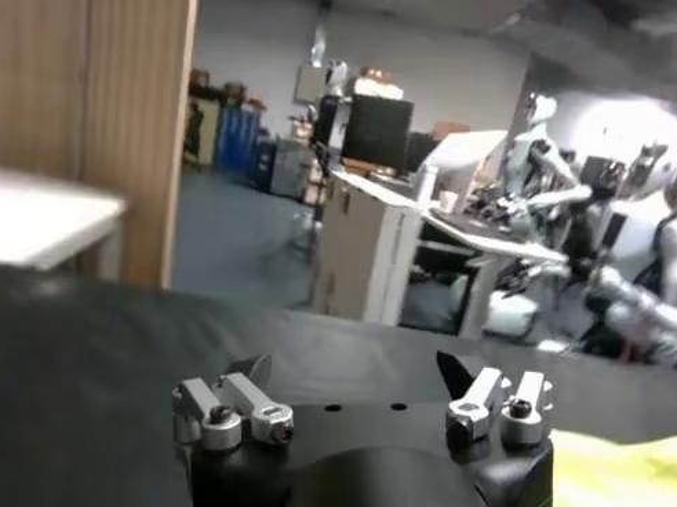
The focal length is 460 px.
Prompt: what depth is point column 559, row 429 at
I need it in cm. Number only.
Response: 47

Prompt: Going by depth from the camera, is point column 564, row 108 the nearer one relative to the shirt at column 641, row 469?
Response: nope

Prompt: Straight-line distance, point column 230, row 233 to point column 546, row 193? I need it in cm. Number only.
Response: 251

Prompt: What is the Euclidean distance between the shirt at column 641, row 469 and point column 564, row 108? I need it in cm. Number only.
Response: 811

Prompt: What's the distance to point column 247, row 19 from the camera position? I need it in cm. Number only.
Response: 677

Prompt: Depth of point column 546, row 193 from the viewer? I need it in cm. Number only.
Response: 266

